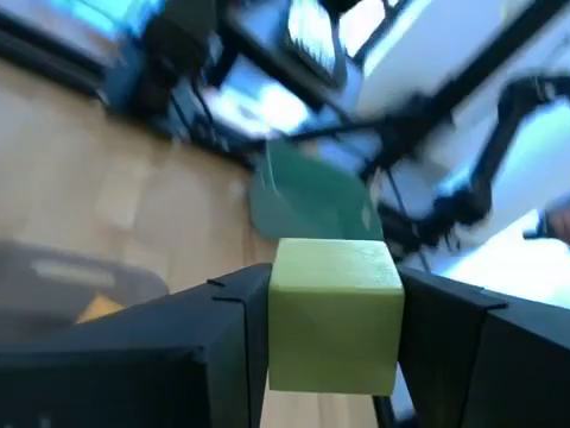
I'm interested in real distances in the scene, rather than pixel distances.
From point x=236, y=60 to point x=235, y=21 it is 82 millimetres.
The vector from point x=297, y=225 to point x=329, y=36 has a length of 792 millimetres.
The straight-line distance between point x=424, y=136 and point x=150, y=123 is 428 millimetres.
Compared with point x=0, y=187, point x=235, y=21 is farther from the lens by 511 millimetres.
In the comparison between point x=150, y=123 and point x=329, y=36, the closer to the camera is point x=150, y=123.
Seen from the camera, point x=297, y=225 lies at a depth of 558 millimetres.
